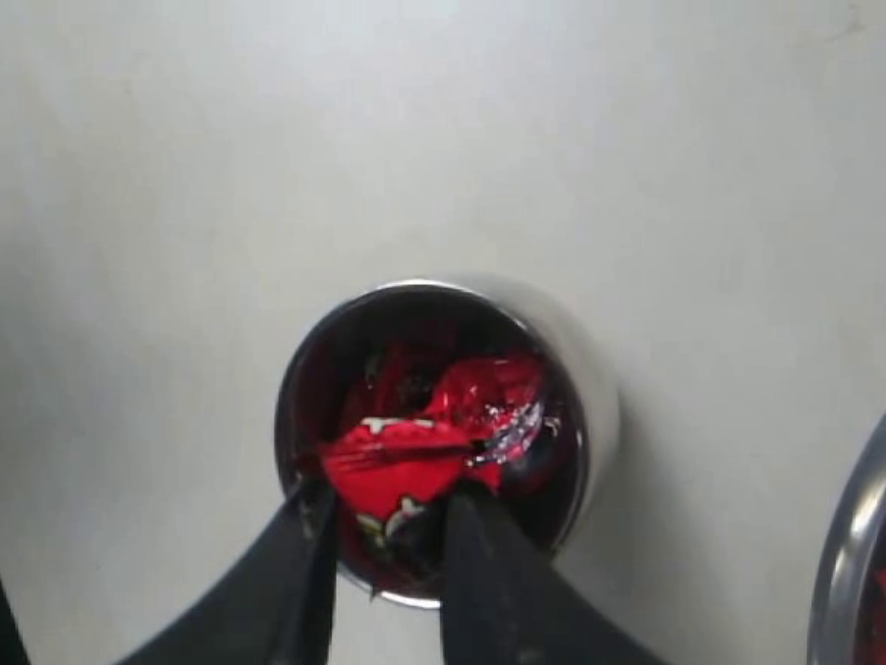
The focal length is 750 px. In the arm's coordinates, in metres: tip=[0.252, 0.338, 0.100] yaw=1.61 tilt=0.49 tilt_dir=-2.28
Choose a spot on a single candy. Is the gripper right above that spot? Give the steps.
Single candy: at (399, 455)
Spot straight below the gripper: (393, 532)
Error right in the picture ≈ 0.000 m
Error up in the picture ≈ 0.012 m
Picture right, in the arm's axes = (cos(yaw), sin(yaw)) = (cos(1.61), sin(1.61)) = (-0.039, 0.999)
Picture up, in the arm's axes = (-sin(yaw), cos(yaw)) = (-0.999, -0.039)
Move = error right × picture right + error up × picture up = 0.000 × (-0.039, 0.999) + 0.012 × (-0.999, -0.039) = (-0.012, 0.000) m
New position = tip + move = (0.252, 0.338) + (-0.012, 0.000) = (0.240, 0.338) m
Length of the move = √((-0.012)² + 0.000²) = 0.012 m
Lined up (within 0.02 m)? 0.012 < 0.02, so yes
